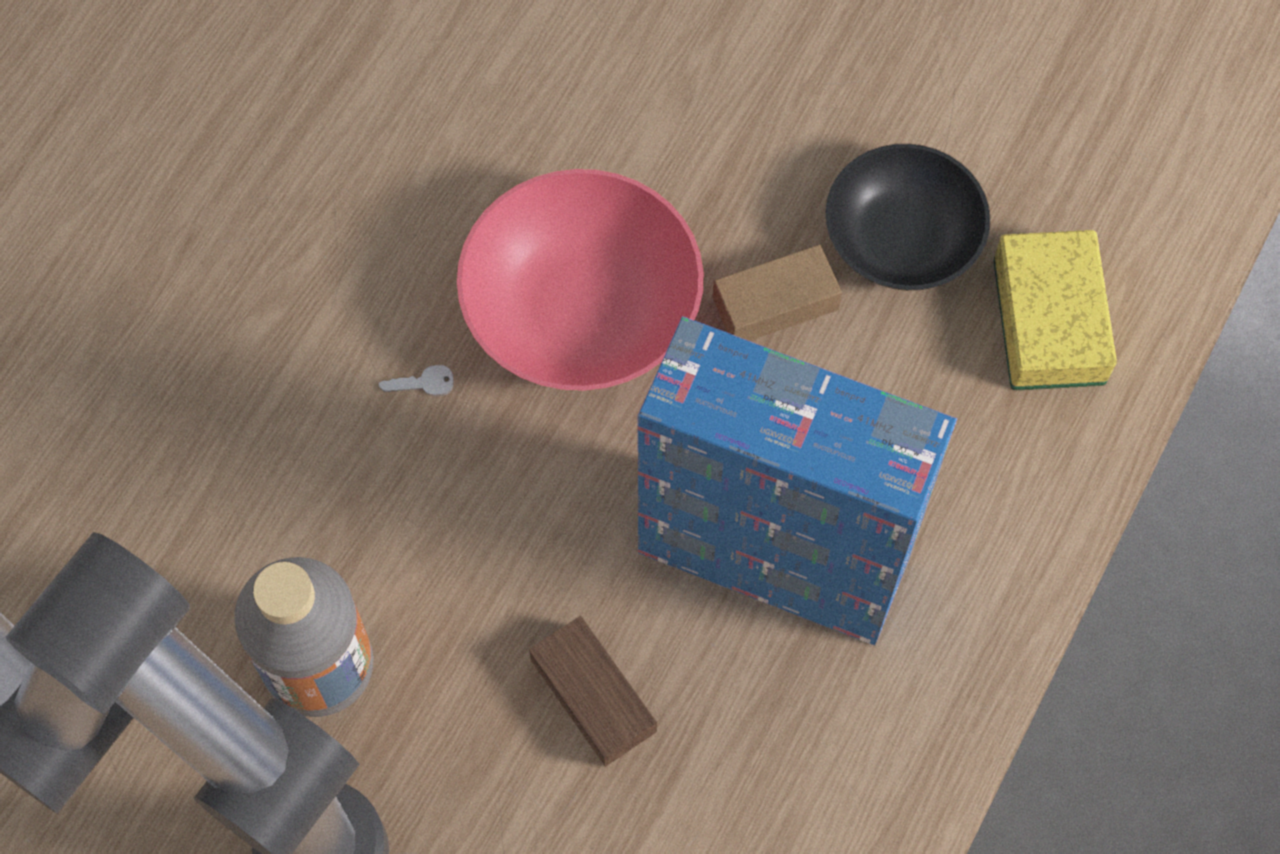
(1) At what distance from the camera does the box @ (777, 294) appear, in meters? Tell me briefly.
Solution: Somewhere near 1.3 metres.
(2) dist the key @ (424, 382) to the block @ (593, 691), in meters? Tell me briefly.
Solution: My estimate is 0.2 metres.
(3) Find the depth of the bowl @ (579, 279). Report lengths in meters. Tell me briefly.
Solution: About 1.4 metres.
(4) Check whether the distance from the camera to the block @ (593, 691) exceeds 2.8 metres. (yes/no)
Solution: no
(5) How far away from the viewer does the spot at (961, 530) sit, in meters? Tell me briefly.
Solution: About 1.3 metres from the camera.
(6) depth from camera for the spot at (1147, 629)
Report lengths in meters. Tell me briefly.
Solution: Depth: 2.0 metres.
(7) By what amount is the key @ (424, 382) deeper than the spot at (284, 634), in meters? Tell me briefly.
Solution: Looks like 0.2 metres.
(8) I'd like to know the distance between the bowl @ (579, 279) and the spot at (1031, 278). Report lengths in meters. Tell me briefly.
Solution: Around 0.3 metres, point to point.
